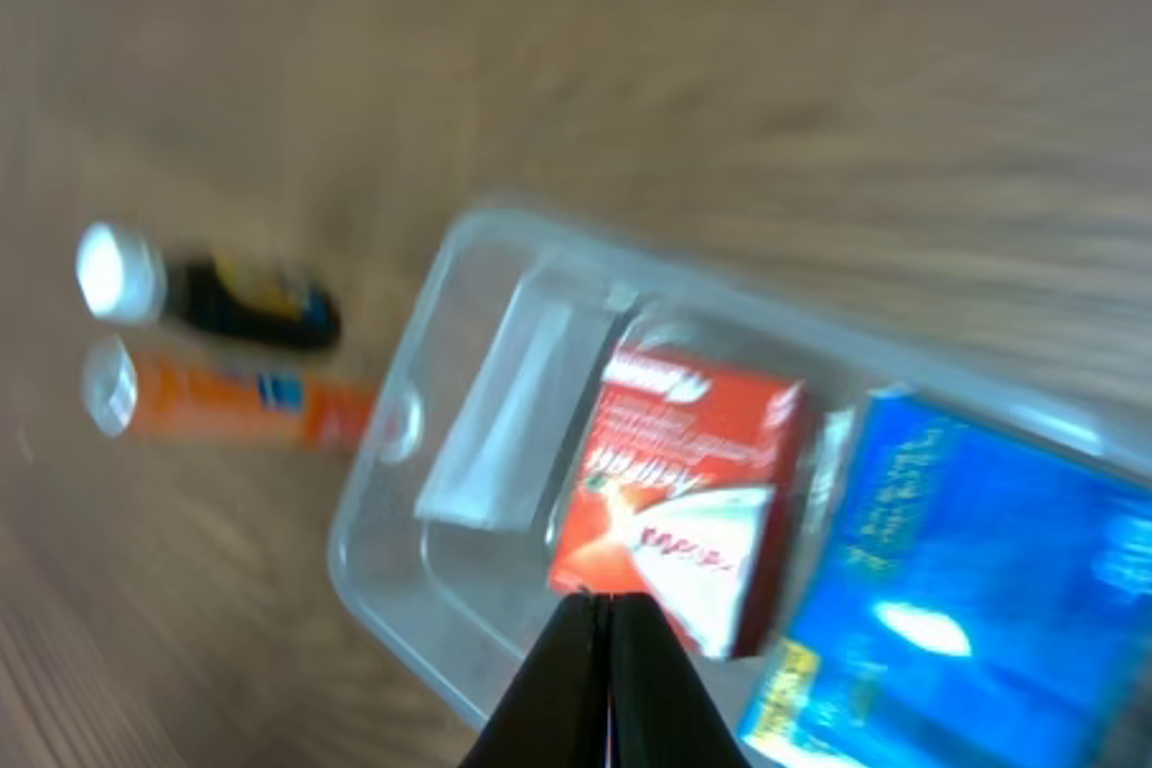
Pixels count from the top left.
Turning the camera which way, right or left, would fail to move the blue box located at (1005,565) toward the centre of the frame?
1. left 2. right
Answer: 1. left
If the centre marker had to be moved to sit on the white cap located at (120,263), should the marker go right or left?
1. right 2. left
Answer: 2. left
